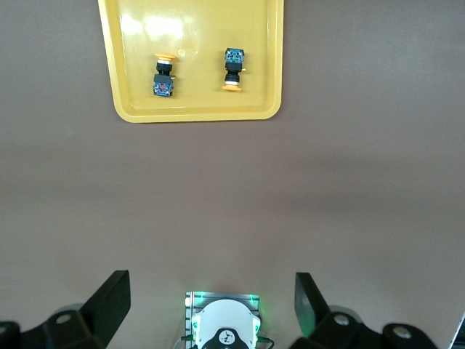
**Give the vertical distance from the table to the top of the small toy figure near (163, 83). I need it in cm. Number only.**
3.2

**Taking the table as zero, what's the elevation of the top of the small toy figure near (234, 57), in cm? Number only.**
3.2

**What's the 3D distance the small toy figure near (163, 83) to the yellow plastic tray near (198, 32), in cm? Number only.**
12.0

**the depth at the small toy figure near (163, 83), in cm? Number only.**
54.7

